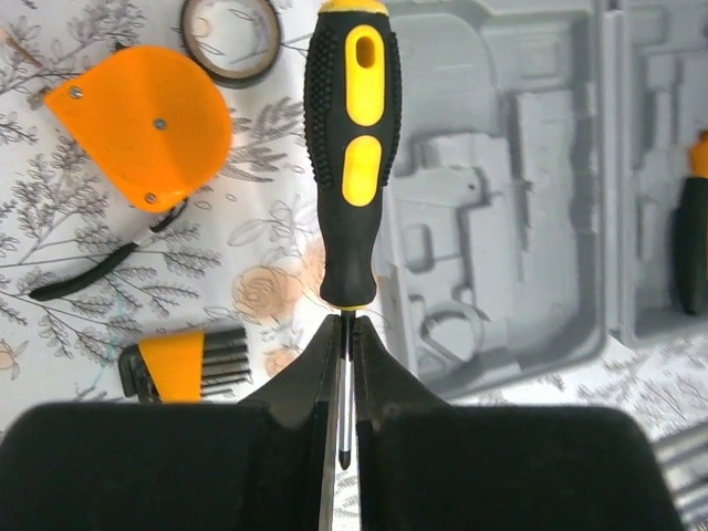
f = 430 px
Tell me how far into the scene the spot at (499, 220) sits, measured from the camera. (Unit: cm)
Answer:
21.9 centimeters
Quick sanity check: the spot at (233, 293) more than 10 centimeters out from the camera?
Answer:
yes
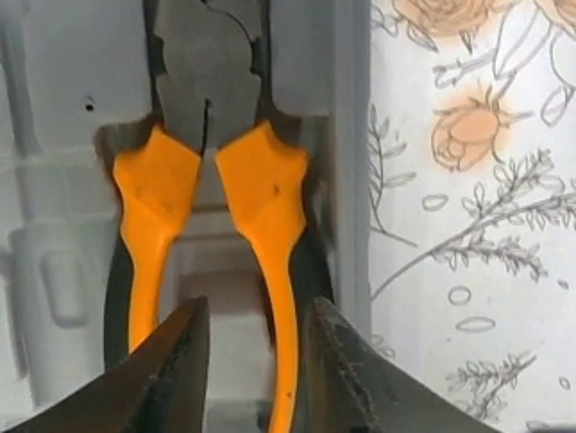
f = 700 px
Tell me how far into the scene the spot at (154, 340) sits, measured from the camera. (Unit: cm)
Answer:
11.6 centimeters
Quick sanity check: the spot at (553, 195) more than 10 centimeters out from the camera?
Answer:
yes
